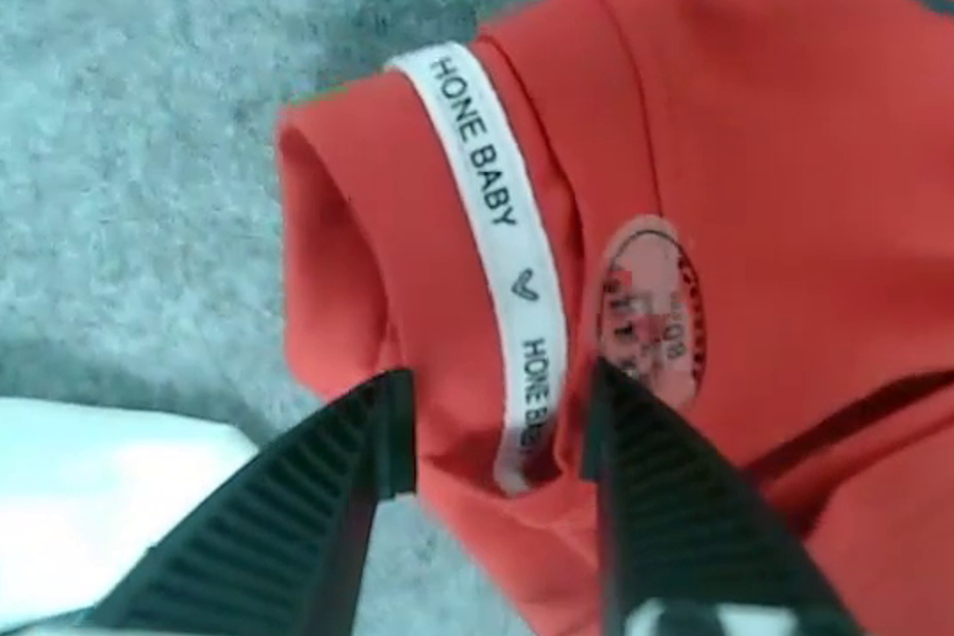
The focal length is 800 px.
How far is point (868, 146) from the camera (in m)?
0.13
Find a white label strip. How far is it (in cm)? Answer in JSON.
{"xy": [452, 84], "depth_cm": 11.9}
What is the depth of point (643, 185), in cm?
12.8
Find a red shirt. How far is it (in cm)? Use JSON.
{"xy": [742, 146], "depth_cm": 13.2}
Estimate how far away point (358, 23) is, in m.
0.14
